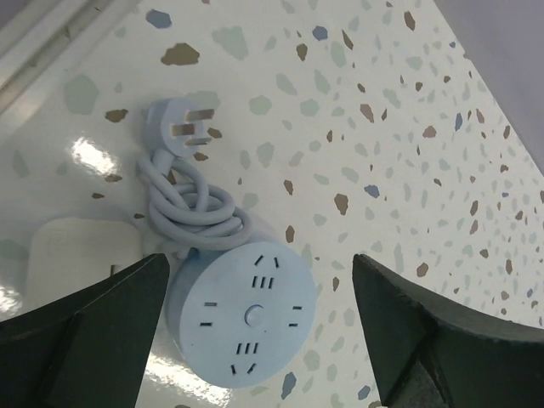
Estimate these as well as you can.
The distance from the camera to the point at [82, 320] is 8.3 cm.
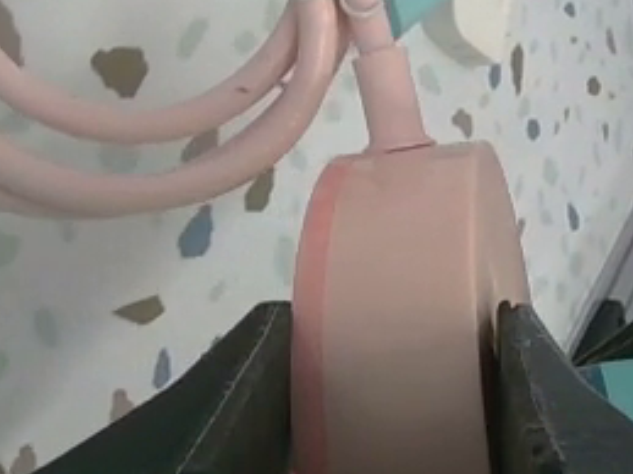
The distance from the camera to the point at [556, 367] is 11.0 cm.
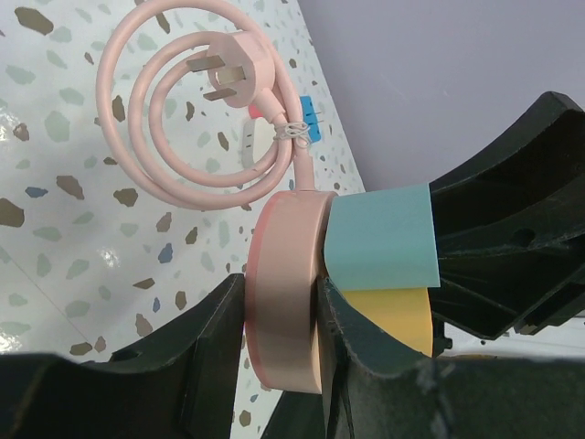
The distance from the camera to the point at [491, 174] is 17.6 cm.
